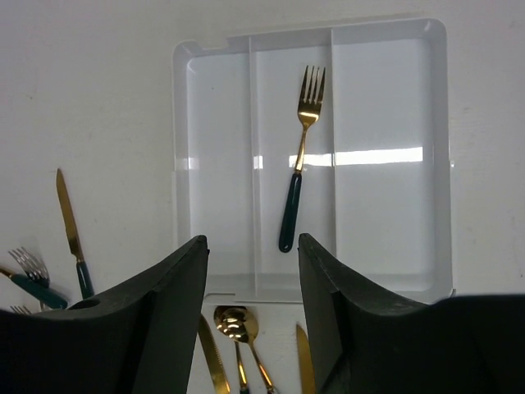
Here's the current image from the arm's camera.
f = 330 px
> What left-right shift would put the TCP in line with the gold fork at pixel (310, 98)? In inches, please.
2.2 inches right
> Camera view: the serrated gold knife at pixel (214, 361) left or right of the gripper?
left
> Going 0.7 inches along the direction the fingers point: short of the gold spoon at pixel (238, 323) still?
yes
> Guess how far the serrated gold knife at pixel (214, 361) is from the lens. In inches, please.
14.4 inches
